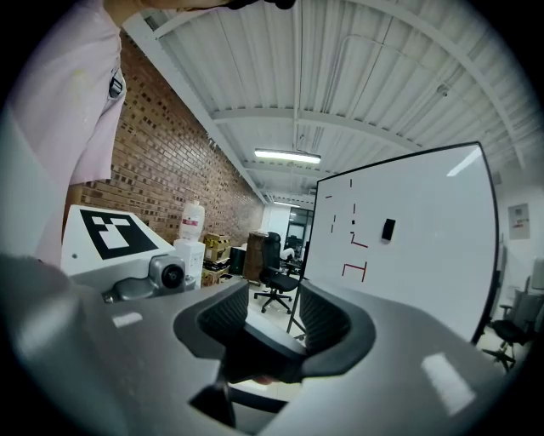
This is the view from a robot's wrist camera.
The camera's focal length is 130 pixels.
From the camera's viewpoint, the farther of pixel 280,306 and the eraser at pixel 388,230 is pixel 280,306.
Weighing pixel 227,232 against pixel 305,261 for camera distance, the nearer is pixel 305,261.
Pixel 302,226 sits 4.33 m from the camera.
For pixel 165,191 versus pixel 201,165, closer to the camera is pixel 165,191.
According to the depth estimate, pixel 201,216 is 1.53 m from the camera.
